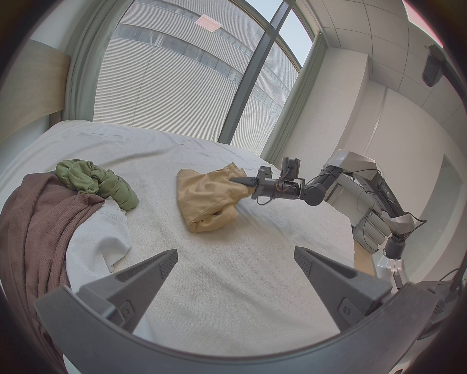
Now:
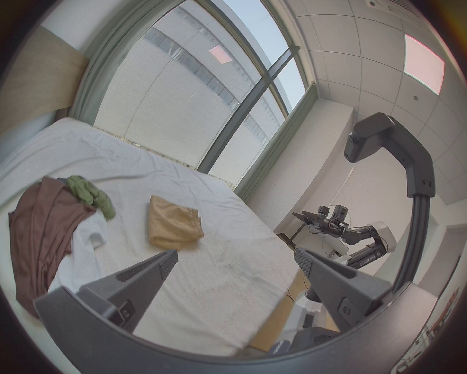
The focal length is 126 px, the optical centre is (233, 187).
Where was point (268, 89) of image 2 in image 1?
[274, 43]
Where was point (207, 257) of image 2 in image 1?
[277, 231]
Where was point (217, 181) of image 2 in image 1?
[243, 150]
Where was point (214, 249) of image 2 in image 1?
[279, 220]
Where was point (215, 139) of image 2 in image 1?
[230, 105]
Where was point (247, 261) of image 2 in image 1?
[313, 228]
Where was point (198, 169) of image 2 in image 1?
[218, 142]
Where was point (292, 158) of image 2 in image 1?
[316, 114]
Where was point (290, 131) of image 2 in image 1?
[308, 86]
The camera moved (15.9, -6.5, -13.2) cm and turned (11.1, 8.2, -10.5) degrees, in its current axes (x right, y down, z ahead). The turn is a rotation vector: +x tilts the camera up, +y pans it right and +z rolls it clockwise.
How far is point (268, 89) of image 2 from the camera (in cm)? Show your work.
In image 1: (274, 43)
Lens distortion: too large to triangulate
Depth by eye ≈ 156.2 cm
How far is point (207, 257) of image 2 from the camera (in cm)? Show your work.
In image 1: (277, 231)
Lens distortion: too large to triangulate
Depth by eye ≈ 48.1 cm
